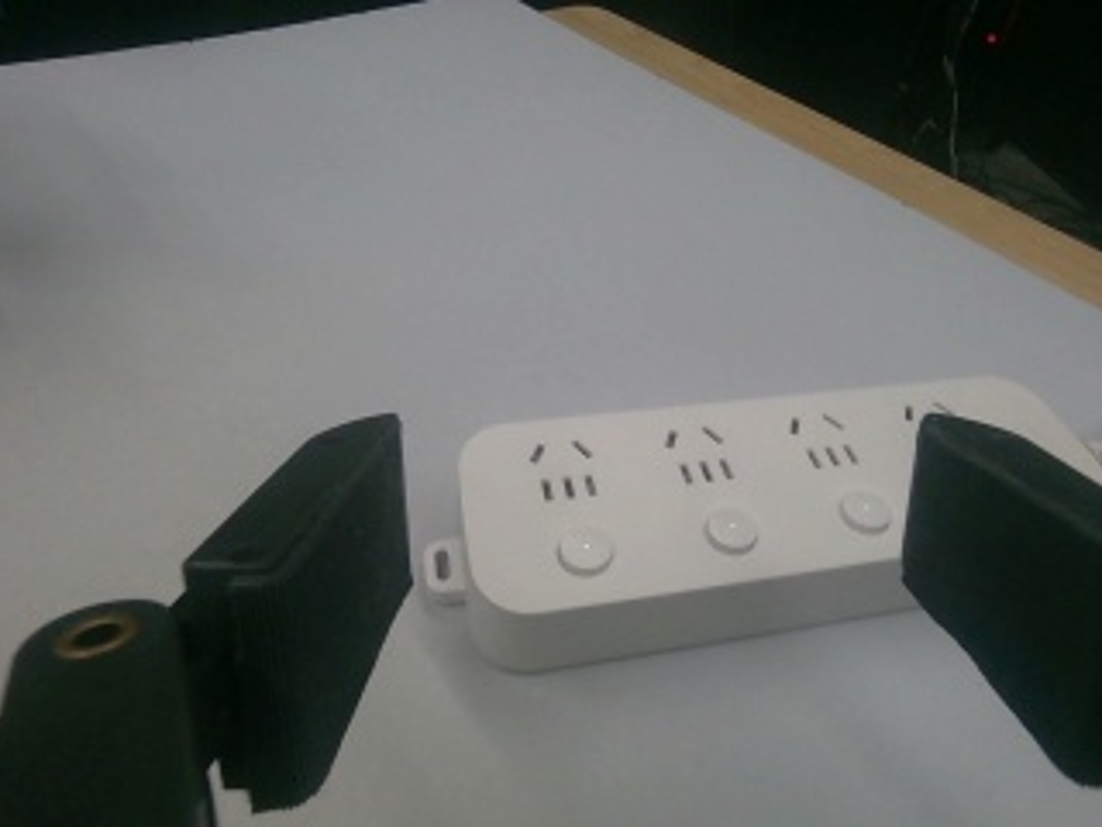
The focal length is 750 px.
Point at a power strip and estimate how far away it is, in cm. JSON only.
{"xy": [676, 525], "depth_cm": 21.0}
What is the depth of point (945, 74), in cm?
176.8
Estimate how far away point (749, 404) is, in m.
0.246
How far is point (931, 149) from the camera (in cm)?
184.3
